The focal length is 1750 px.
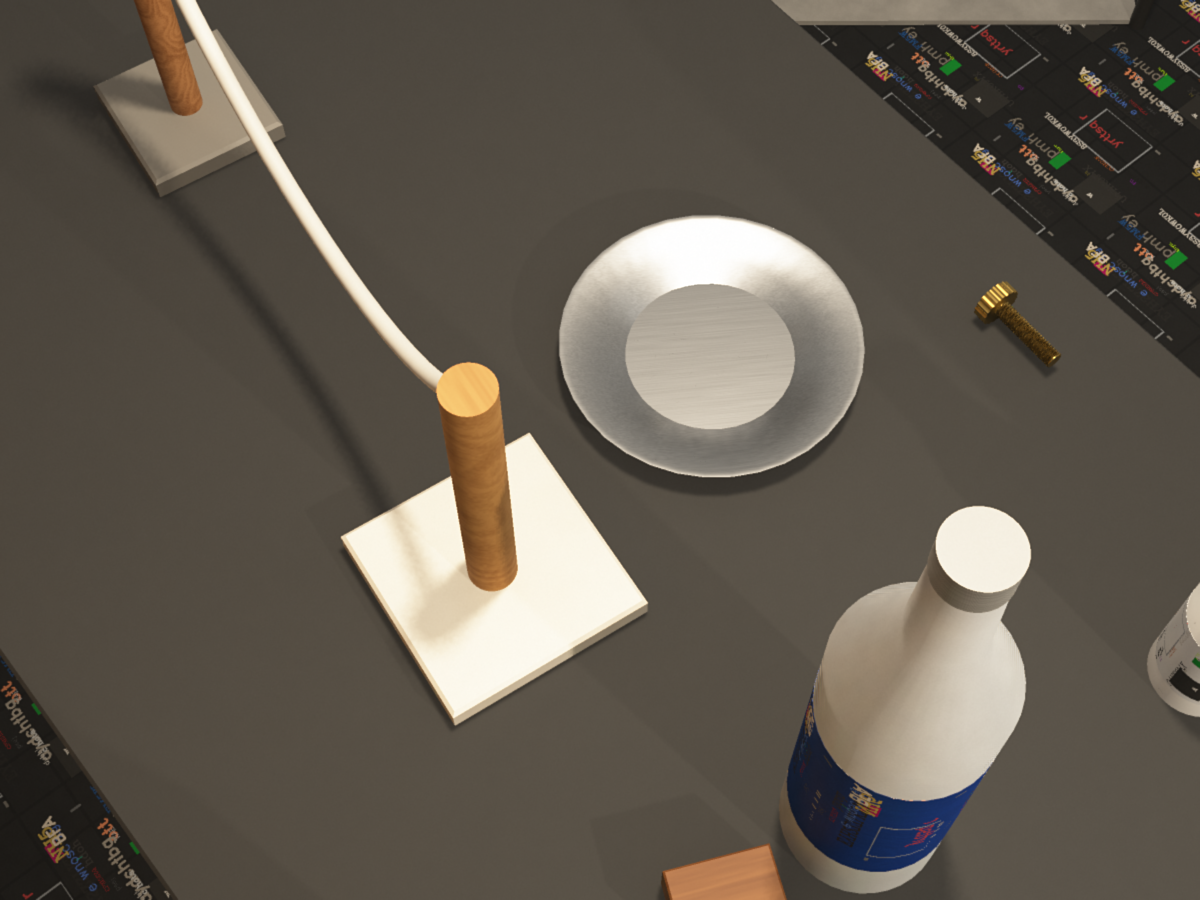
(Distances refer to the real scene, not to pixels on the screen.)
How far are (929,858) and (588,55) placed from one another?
0.505m

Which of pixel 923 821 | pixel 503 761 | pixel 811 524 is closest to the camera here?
pixel 923 821

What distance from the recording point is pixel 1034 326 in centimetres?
94.6

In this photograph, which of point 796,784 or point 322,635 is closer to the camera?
point 796,784

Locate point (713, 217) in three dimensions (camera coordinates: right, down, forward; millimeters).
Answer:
(62, -127, 957)

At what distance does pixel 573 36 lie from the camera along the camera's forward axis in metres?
1.040

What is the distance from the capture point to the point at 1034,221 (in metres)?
1.957

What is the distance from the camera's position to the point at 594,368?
0.920m

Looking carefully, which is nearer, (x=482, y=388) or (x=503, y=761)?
(x=482, y=388)

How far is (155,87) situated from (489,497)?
0.389m

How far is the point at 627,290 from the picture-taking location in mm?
945

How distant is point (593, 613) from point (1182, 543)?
30.2 centimetres

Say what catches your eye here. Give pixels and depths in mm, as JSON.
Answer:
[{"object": "bottle", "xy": [908, 710], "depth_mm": 623}]

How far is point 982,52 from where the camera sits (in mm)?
2069

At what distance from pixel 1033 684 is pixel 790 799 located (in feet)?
0.498

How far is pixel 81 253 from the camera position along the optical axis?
96.9cm

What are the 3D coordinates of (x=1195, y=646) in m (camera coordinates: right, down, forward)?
(0.271, 0.089, 0.794)

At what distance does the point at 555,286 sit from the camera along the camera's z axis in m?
0.958
